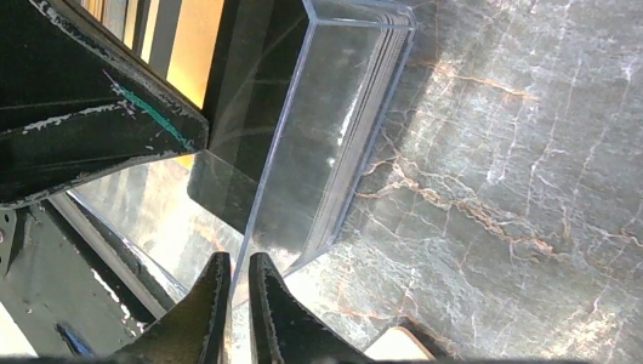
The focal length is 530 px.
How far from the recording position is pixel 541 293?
0.542 ft

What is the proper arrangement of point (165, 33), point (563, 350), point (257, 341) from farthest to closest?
point (165, 33)
point (563, 350)
point (257, 341)

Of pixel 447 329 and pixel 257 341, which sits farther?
pixel 447 329

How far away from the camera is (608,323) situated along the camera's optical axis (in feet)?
0.517

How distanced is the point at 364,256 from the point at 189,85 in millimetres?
97

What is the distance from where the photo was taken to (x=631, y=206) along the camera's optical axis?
149 millimetres

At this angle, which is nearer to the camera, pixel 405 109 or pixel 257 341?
pixel 257 341

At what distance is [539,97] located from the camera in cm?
15.5

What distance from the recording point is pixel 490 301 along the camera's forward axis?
17.3 cm

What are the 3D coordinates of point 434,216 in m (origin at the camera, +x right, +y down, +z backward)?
(0.036, 0.011, -0.178)

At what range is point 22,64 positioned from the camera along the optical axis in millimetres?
126

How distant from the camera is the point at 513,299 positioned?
0.170 m

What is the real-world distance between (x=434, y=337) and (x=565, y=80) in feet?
0.302

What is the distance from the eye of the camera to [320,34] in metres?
0.123

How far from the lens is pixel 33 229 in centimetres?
31.9

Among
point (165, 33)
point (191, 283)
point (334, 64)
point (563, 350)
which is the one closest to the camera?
point (334, 64)

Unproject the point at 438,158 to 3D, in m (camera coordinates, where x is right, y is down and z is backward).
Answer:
(0.036, -0.007, -0.173)

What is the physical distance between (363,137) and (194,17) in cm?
8.2

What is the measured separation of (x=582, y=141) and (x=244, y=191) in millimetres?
112

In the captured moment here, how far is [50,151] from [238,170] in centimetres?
7.5

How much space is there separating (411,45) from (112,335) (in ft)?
0.786

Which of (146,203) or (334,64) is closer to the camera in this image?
(334,64)

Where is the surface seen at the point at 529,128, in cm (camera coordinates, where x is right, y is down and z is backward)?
(5.8, -1.5, -15.8)
